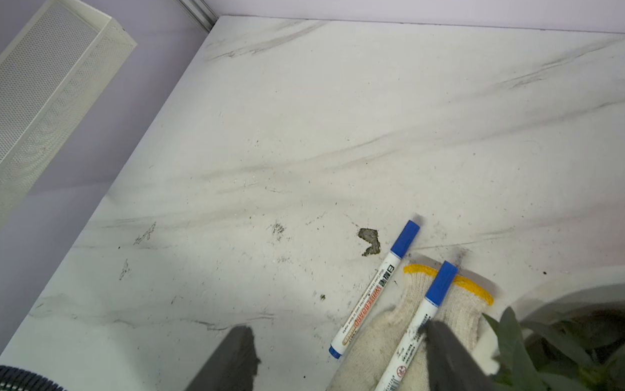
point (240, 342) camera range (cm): 9.1
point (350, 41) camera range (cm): 47.1
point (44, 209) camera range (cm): 63.7
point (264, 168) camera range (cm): 47.1
